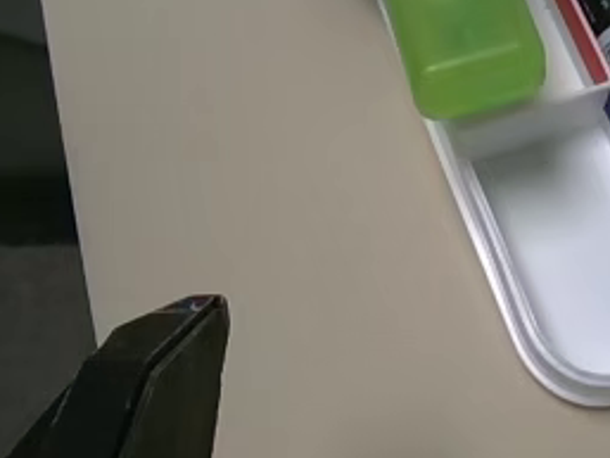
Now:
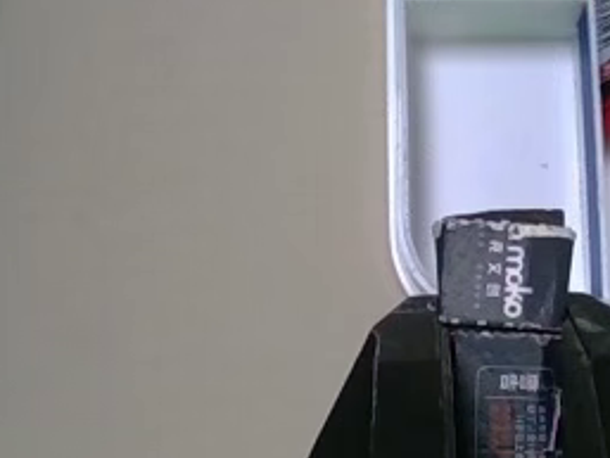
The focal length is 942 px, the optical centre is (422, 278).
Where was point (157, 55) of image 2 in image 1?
[248, 253]
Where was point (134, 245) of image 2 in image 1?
[288, 428]
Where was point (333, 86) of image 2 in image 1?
[412, 229]
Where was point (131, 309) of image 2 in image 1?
out of view
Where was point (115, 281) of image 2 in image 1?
out of view
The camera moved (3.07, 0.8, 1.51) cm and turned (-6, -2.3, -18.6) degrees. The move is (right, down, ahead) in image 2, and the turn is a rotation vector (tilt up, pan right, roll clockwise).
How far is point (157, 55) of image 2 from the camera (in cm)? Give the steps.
Same point in image 1: (248, 253)
Lens distortion: small
Without the rotation = (248, 253) rotated by (6, 2.3, 18.6) degrees = (318, 107)
Parallax in x = 318 − 157 = 161 px
Pixels from centre = 318 − 422 = -104 px
Depth = (focal length × move right − pixels from centre × move ahead) / parallax = (942 × 3.07 − (-104) × 1.51) / 161 = (2891.94 − (-157.04)) / 161 = 3048.98 / 161 = 18.9 cm
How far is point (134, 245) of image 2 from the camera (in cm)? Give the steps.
Same point in image 1: (288, 428)
Lens distortion: small
Without the rotation = (288, 428) rotated by (6, 2.3, 18.6) degrees = (302, 286)
Parallax in x = 302 − 134 = 168 px
Pixels from centre = 302 − 422 = -120 px
Depth = (focal length × move right − pixels from centre × move ahead) / parallax = (942 × 3.07 − (-120) × 1.51) / 168 = (2891.94 − (-181.2)) / 168 = 3073.14 / 168 = 18.3 cm
